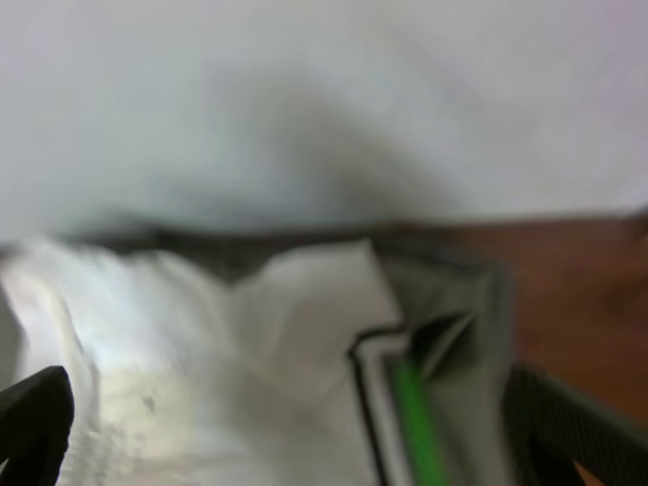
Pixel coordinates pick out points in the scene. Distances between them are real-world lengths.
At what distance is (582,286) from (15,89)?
1.407 feet

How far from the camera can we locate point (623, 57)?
0.900 ft

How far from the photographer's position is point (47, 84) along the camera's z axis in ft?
0.708

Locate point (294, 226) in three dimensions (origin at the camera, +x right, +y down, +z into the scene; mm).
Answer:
(-25, -14, 368)

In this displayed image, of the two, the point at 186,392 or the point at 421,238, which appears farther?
the point at 421,238

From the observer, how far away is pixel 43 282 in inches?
7.91

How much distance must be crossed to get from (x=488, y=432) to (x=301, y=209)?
203 mm

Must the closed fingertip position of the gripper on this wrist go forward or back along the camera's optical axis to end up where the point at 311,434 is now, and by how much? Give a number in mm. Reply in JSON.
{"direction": "forward", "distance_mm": 94}

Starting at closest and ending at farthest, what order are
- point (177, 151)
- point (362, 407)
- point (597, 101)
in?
point (362, 407) < point (177, 151) < point (597, 101)

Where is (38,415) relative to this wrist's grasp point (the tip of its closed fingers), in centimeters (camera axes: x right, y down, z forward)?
(-4.5, -0.2, -1.6)

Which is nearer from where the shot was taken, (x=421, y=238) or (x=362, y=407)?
(x=362, y=407)

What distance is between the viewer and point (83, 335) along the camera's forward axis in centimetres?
19.7

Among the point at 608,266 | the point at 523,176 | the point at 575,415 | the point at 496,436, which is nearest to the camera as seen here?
the point at 575,415

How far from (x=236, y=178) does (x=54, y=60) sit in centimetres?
13.2

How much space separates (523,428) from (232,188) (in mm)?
257

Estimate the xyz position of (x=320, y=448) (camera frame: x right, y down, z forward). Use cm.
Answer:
(-0.2, 8.7, 18.5)

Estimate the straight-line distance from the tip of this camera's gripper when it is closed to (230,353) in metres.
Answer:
0.111

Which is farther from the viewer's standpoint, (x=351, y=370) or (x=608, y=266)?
(x=608, y=266)

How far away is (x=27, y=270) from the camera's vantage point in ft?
0.669

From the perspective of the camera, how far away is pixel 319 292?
196 millimetres

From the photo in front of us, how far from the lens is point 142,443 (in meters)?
0.182

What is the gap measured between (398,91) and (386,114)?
1.7 cm

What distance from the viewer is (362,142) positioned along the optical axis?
0.297 meters

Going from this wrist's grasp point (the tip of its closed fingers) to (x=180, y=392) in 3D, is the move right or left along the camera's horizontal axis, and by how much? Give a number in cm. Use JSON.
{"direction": "left", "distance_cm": 5.7}

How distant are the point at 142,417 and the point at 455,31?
24.7cm

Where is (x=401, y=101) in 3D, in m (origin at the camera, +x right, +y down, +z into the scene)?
(0.047, -0.086, 0.272)

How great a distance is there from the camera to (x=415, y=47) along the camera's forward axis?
0.241 meters
